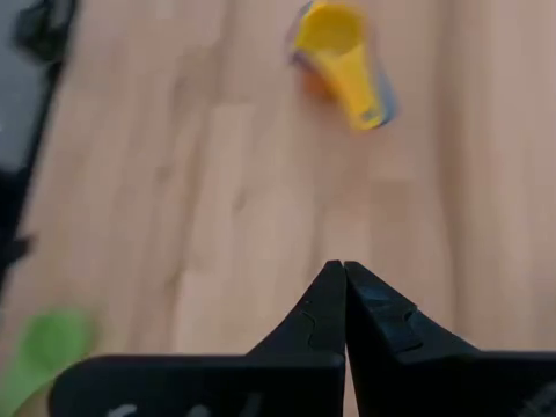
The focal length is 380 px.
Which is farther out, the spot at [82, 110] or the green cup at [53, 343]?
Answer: the spot at [82, 110]
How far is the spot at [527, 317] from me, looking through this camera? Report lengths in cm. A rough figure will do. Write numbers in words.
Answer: thirty-two centimetres
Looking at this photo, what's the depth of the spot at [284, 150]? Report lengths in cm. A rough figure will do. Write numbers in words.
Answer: forty centimetres
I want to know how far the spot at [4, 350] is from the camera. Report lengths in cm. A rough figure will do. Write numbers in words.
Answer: forty-one centimetres
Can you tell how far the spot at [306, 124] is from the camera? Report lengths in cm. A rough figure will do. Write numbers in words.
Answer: forty-one centimetres
